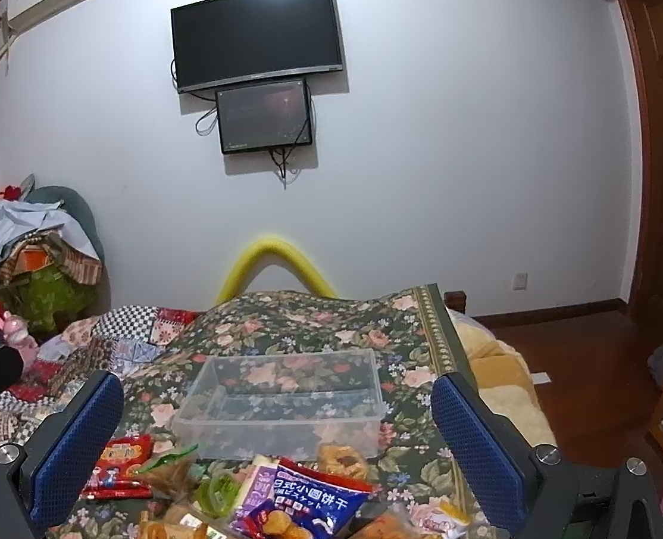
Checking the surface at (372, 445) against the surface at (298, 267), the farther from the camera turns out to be the surface at (298, 267).
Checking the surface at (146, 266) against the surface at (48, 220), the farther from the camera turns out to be the surface at (146, 266).
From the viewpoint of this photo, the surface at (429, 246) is 1.67 metres away.
